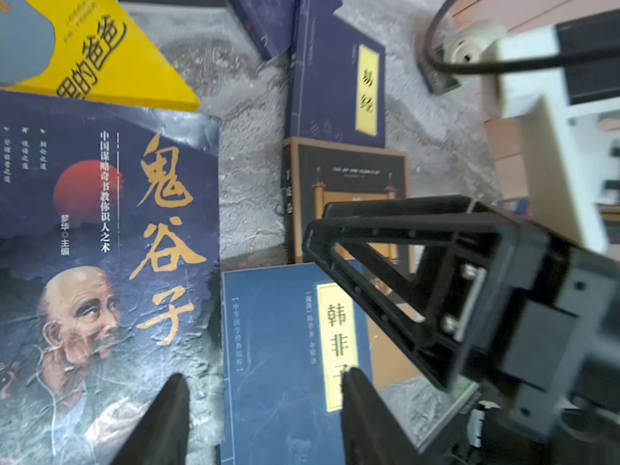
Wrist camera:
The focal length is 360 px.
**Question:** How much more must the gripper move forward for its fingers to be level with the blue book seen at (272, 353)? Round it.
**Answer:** ~0.13 m.

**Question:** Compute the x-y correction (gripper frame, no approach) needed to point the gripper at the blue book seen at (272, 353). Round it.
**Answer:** 0.01 m right; 0.15 m down.

